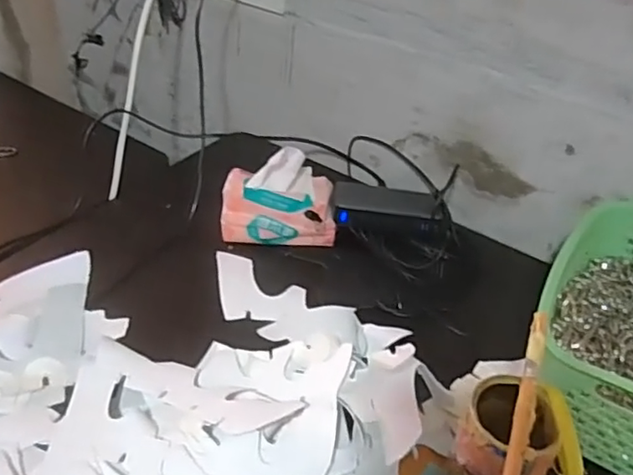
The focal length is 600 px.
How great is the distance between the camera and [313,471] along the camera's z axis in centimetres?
46.7

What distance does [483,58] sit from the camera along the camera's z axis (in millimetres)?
650

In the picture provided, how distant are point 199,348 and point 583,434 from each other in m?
0.347

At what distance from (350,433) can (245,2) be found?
0.569 meters

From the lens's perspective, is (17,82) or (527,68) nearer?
(527,68)

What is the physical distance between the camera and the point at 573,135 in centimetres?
63.4

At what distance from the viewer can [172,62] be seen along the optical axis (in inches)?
37.71

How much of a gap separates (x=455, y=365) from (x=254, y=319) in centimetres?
20.7

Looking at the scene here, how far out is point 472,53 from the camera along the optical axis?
656 mm

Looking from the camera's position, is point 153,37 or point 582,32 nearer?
point 582,32

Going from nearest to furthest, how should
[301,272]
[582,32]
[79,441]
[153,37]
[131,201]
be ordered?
1. [79,441]
2. [582,32]
3. [301,272]
4. [131,201]
5. [153,37]

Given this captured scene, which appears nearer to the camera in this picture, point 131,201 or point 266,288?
point 266,288

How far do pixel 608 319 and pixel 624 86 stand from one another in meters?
0.228

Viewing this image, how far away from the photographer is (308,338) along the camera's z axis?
22.14 inches

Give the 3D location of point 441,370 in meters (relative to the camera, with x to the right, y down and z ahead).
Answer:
(0.122, 0.129, 0.581)

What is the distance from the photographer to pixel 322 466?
0.468 meters

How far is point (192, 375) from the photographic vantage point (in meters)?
0.534

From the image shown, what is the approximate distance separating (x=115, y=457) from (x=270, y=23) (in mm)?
567

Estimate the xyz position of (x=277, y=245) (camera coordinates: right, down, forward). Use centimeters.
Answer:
(-4.6, 0.9, 70.9)

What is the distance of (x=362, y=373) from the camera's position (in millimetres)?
528

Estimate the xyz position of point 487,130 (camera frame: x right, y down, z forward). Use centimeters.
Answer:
(19.8, -12.4, 69.1)

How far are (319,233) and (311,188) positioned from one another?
6.9 cm

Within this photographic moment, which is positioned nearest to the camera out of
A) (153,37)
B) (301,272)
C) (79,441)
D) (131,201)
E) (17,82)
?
(79,441)
